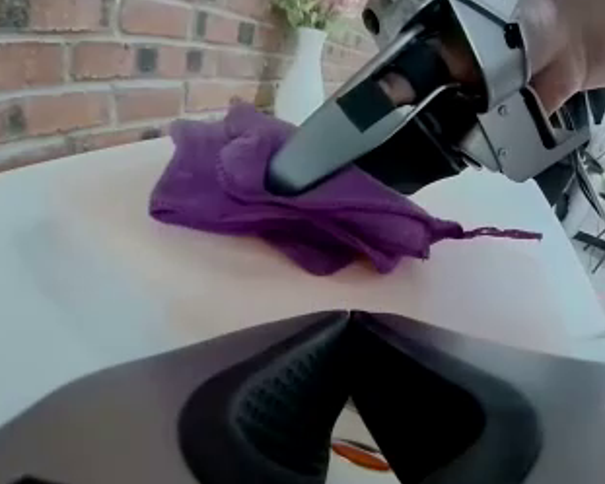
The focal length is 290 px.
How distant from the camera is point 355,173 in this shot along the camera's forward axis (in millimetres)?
159

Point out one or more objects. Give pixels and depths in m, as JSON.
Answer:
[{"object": "sheet", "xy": [96, 259], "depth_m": 0.214}, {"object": "cloth", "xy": [292, 212], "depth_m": 0.155}]

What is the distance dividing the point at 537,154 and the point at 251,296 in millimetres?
206

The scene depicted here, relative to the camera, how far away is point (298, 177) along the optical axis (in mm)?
142

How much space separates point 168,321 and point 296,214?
0.363 feet

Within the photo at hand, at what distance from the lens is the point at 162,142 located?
407 millimetres

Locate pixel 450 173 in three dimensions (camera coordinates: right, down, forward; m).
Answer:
(0.098, -0.043, 0.177)

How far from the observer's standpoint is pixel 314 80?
1.772 ft

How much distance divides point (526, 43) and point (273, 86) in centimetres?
59.7

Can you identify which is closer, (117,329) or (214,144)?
(214,144)

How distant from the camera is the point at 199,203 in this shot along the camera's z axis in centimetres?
15.3

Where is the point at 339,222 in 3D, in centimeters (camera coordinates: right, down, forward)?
(2.0, -1.0, 16.0)

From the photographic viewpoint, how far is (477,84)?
109mm

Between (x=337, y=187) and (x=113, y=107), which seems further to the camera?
(x=113, y=107)

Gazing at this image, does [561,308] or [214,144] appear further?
[561,308]

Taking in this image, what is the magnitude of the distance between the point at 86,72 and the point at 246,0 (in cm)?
30.2

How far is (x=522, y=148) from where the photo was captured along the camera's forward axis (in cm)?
12.5

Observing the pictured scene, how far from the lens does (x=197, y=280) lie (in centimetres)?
22.0
